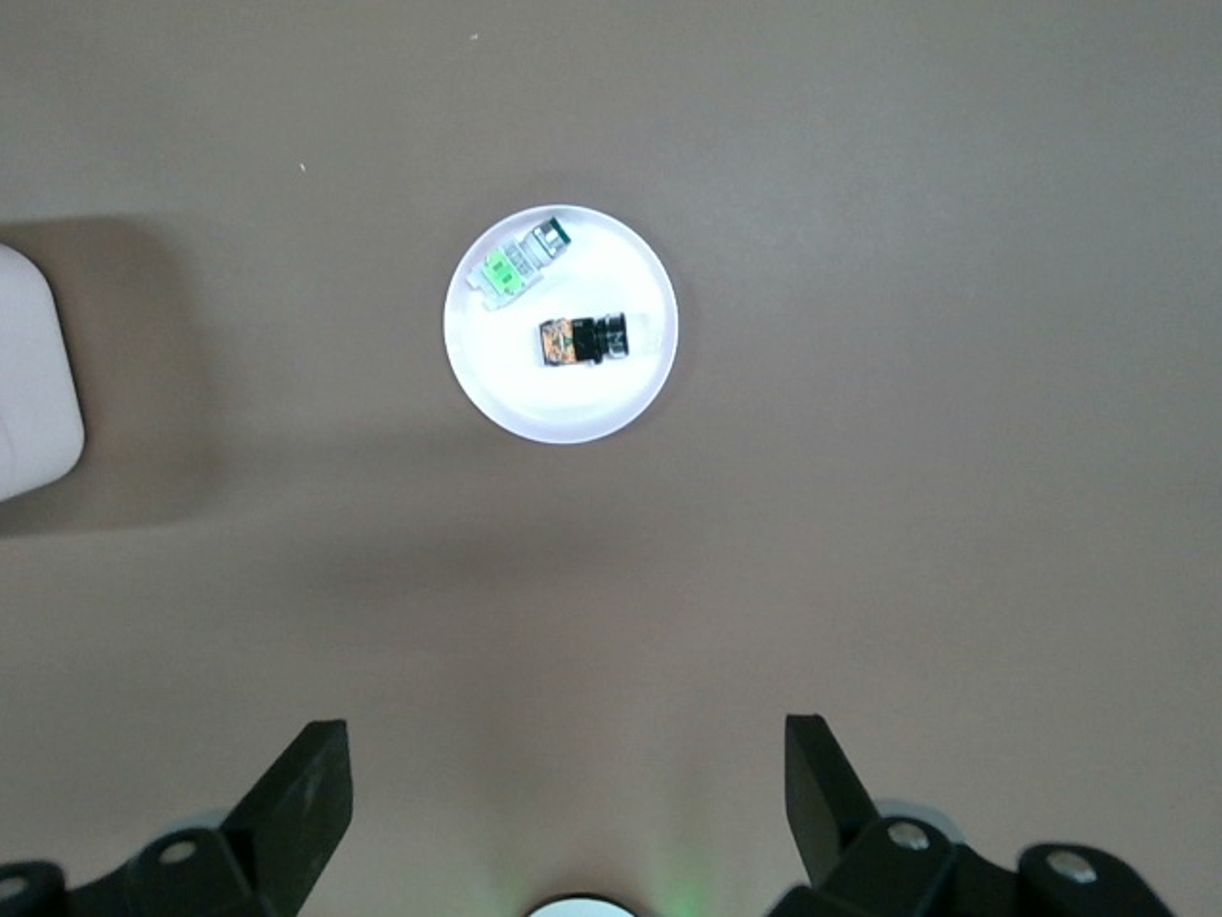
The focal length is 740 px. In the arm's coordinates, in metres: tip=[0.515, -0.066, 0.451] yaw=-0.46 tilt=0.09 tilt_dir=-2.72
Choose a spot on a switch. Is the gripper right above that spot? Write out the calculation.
Switch: at (585, 339)
Going straight down, the gripper lands at: (629, 431)
Offset right in the image ≈ -0.032 m
Offset up in the image ≈ 0.077 m
Image right, in the arm's axes = (cos(yaw), sin(yaw)) = (cos(-0.46), sin(-0.46)) = (0.896, -0.444)
Image up, in the arm's axes = (-sin(yaw), cos(yaw)) = (0.444, 0.896)
Move = offset right · image right + offset up · image up = -0.032 · (0.896, -0.444) + 0.077 · (0.444, 0.896) = (0.006, 0.083) m
New position = tip + move = (0.515, -0.066) + (0.006, 0.083) = (0.521, 0.017) m
Distance to move = √(0.006² + 0.083²) = 0.083 m
Lined up (within 0.02 m)? 0.083 ≥ 0.02, so no
